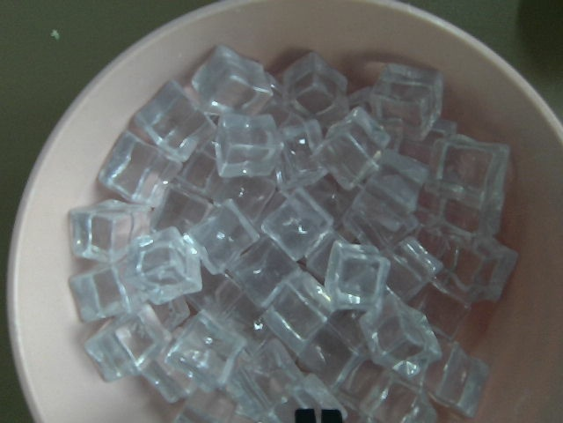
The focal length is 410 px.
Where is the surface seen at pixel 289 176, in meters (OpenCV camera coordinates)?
(0.003, -0.014, 0.175)

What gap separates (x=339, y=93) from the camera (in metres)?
0.17

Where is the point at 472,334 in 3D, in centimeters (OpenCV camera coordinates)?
(8.2, 5.3, 17.5)

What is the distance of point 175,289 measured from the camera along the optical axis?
170 mm

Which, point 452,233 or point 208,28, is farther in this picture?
point 452,233

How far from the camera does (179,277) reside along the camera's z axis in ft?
0.55

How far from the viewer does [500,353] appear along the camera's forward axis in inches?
6.56

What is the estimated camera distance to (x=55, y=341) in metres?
0.15

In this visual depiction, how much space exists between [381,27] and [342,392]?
0.481ft

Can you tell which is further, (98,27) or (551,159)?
(98,27)

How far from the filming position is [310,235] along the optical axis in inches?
6.81

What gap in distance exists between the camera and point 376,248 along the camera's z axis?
171 millimetres

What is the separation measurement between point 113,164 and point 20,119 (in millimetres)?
131

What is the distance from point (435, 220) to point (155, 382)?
13.5 centimetres

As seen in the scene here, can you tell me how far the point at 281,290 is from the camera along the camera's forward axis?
0.17 metres

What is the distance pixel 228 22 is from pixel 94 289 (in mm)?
114

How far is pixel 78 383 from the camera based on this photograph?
6.16 inches

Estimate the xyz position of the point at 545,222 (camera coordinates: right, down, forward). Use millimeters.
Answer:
(98, 5, 151)

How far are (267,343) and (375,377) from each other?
0.05 m

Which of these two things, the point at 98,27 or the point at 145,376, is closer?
the point at 145,376

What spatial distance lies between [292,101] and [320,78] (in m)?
0.01

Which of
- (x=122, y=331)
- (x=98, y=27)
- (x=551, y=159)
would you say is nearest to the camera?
(x=551, y=159)

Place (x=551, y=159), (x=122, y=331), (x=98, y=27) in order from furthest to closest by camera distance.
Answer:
(x=98, y=27), (x=122, y=331), (x=551, y=159)
